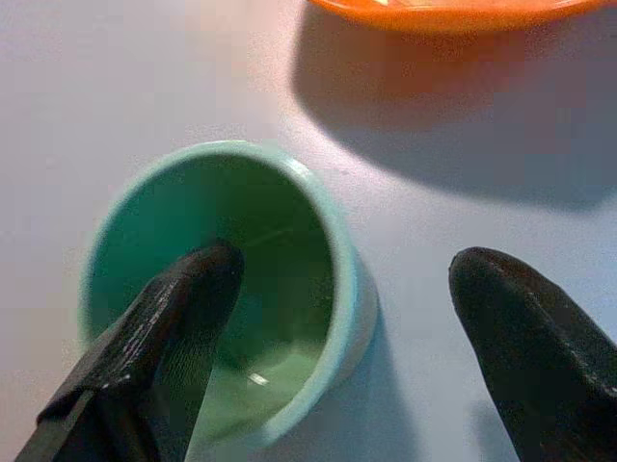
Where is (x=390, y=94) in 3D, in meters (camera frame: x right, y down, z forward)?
(0.039, -0.068, 0.191)

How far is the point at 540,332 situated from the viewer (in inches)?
2.70

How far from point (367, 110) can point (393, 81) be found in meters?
0.019

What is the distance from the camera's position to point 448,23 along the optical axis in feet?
0.433

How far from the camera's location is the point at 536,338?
0.228 feet

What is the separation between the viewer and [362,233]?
0.178 m

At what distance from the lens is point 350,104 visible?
0.646 feet

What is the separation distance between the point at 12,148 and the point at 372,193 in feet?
0.827

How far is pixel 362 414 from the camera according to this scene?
0.159 meters

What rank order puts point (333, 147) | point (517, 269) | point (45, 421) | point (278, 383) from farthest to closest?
point (333, 147) → point (278, 383) → point (517, 269) → point (45, 421)

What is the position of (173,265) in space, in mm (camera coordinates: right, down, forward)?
(-30, 7, 84)

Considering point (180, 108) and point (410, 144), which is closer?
point (410, 144)

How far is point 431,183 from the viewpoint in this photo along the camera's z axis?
0.574 ft

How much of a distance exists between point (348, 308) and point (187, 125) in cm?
16.9

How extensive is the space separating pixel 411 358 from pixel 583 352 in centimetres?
10.3

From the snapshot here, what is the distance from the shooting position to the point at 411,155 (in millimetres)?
181

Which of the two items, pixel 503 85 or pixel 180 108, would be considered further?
pixel 180 108

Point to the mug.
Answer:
(329, 260)
